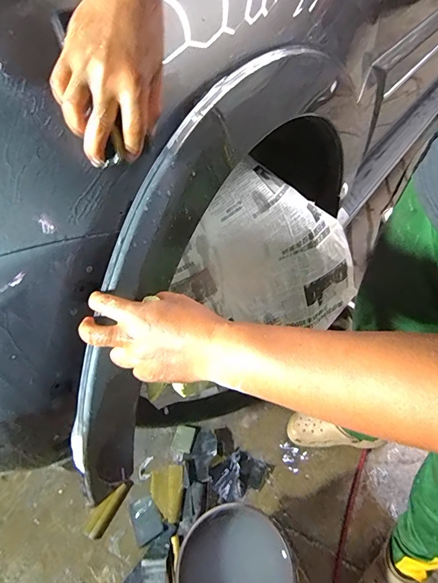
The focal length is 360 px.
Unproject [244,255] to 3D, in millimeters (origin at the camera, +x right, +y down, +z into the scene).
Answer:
(52, -71, 722)

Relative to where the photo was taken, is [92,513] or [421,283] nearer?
[421,283]

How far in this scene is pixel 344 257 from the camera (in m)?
0.861

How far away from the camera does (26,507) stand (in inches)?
41.75

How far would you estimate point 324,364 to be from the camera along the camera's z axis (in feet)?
0.870

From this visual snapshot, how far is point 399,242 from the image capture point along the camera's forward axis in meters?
0.552

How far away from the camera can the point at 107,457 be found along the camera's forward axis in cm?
68.7

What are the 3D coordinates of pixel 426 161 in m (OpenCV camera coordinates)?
(0.275, -0.172, 0.470)

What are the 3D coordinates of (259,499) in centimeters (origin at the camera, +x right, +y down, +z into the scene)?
(11.3, 57.7, 99.6)

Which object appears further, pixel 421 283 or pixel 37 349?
pixel 421 283

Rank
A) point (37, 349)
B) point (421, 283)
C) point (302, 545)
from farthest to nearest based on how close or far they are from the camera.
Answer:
1. point (302, 545)
2. point (421, 283)
3. point (37, 349)

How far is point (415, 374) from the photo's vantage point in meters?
0.229

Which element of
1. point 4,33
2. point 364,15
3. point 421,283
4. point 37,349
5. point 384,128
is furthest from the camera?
point 384,128

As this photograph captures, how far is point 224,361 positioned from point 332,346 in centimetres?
9.4

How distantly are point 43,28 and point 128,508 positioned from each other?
1.094 m

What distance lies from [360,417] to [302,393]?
44 mm

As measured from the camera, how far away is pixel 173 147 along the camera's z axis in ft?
1.407

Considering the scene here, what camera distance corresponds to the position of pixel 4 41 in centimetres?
36.3

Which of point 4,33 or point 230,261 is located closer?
point 4,33

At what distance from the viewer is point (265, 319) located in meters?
0.874

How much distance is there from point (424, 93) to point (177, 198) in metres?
1.842

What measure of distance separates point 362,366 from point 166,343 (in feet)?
0.584

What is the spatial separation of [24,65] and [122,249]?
205 millimetres
